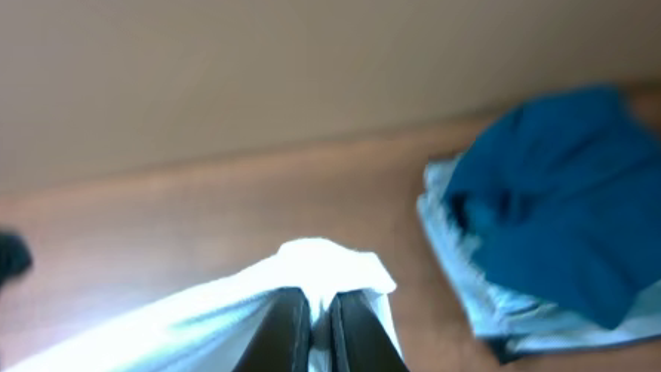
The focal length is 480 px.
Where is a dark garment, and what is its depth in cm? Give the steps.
Position in the image: (586, 217)
Edges: (501, 119), (639, 292)
Size in the image = sqrt((639 - 501)^2 + (292 - 119)^2) = 221 px
True size: about 22.3 cm
Distance = focal length * true size / size in the image = 480 * 22.3 / 221 = 48.4 cm
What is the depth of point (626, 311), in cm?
44.2
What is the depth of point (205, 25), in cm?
56.4
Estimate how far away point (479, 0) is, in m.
0.538
